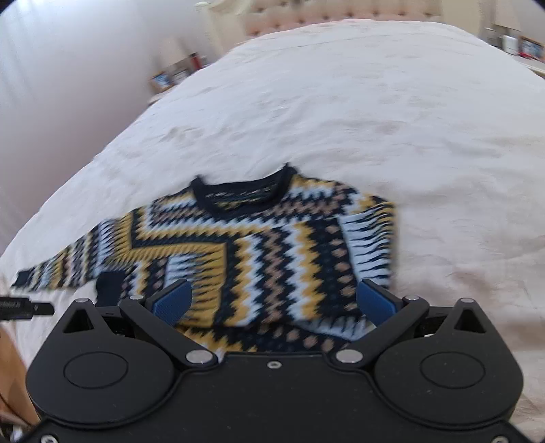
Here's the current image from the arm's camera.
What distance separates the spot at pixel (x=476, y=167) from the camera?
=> around 10.1 in
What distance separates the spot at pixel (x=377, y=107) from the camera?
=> around 17.7 in
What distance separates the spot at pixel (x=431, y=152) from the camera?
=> around 12.5 in
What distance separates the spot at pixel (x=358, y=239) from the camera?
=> around 10.5 in
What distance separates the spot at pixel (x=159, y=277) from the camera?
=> around 12.1 in
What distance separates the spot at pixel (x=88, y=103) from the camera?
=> around 48.1 in
